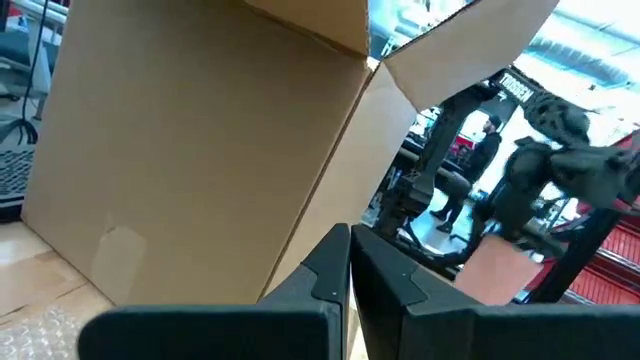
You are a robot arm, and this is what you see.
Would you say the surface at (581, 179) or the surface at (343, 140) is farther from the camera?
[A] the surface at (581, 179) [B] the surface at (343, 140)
A
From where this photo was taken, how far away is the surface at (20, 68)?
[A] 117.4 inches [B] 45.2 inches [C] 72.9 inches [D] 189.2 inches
C
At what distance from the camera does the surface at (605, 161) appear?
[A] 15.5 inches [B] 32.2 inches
A
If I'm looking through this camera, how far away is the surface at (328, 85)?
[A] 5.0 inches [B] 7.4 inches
B
